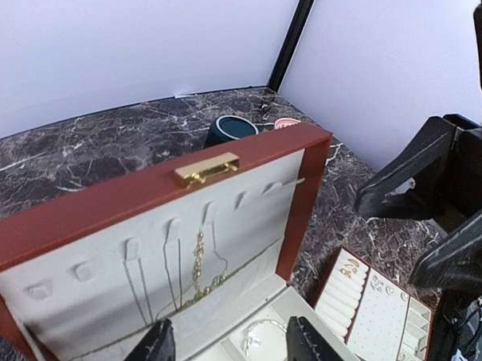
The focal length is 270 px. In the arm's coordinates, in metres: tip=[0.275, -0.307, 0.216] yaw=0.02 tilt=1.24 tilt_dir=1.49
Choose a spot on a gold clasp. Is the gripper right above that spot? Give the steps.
Gold clasp: pixel (197, 173)
Going straight down, the gripper lands: below the image
Gap right in the image ≈ -0.021 m
Gap up in the image ≈ 0.059 m
Image right, in the arm's axes = (cos(yaw), sin(yaw)) = (cos(0.02), sin(0.02)) = (1.000, 0.020)
Image up, in the arm's axes = (-sin(yaw), cos(yaw)) = (-0.020, 1.000)
Move = gap right · image right + gap up · image up = -0.021 · (1.000, 0.020) + 0.059 · (-0.020, 1.000) = (-0.022, 0.059) m
Goal = tip + move = (0.275, -0.307) + (-0.022, 0.059) = (0.253, -0.248) m
Distance to move = √((-0.022)² + 0.059²) = 0.063 m
Lined up (within 0.02 m)? 0.063 ≥ 0.02, so no
